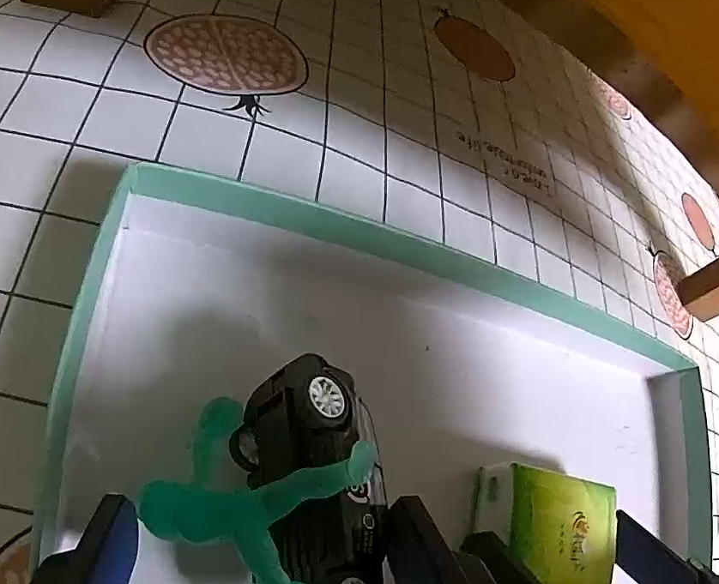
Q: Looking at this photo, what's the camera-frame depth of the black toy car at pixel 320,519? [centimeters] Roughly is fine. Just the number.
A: 10
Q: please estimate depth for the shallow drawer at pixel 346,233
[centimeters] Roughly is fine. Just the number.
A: 17
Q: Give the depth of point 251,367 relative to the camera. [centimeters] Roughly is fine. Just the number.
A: 15
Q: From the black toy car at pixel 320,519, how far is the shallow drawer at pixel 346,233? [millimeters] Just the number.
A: 95
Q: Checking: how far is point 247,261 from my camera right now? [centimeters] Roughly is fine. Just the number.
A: 17
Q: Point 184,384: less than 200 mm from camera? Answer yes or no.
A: Yes
